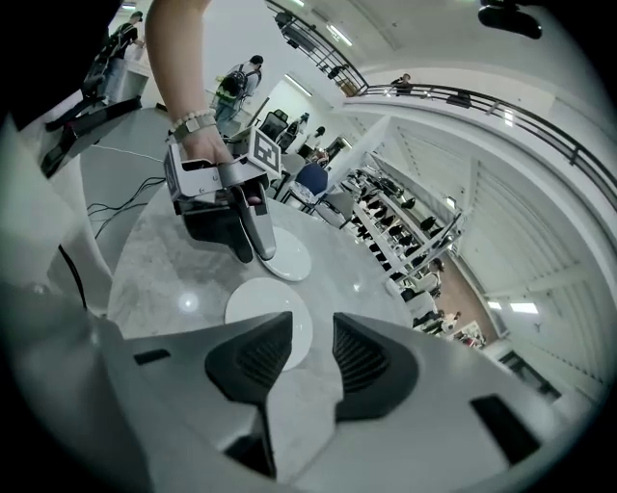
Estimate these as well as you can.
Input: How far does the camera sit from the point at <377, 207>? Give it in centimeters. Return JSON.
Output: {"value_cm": 245.2}
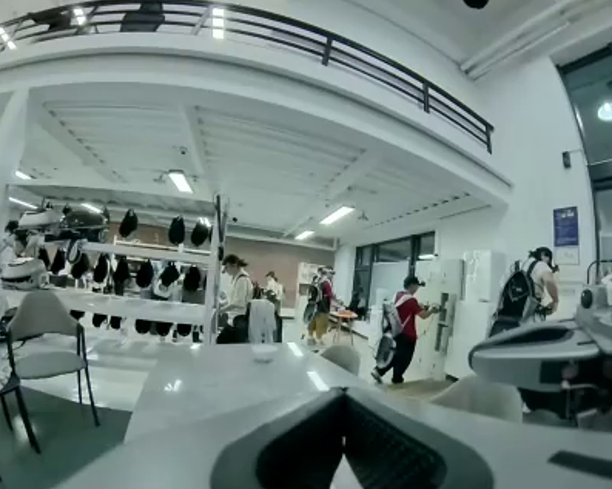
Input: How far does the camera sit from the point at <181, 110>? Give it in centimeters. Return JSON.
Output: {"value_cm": 188.3}
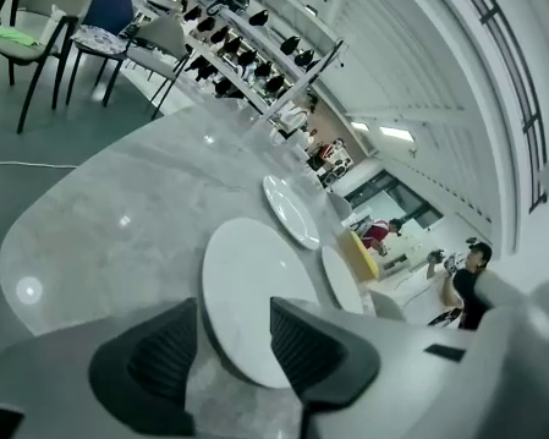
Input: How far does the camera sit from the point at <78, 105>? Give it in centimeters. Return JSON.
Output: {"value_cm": 68.9}
